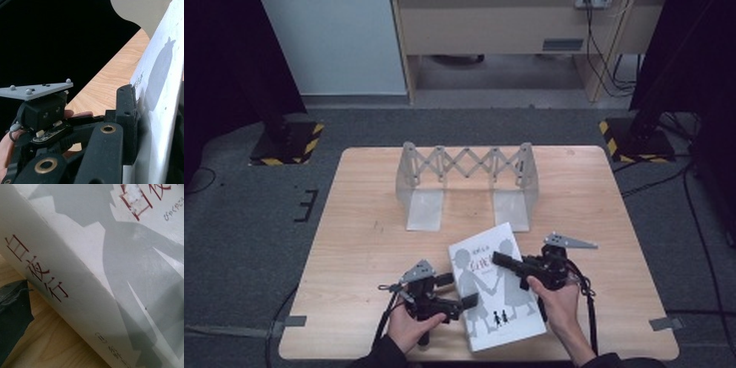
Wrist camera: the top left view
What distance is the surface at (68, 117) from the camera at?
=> 26.0cm
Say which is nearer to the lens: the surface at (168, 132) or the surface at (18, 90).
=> the surface at (168, 132)
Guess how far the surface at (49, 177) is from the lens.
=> 5.3cm
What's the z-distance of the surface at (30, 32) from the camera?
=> 84.0cm
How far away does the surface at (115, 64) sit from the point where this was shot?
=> 51.4cm
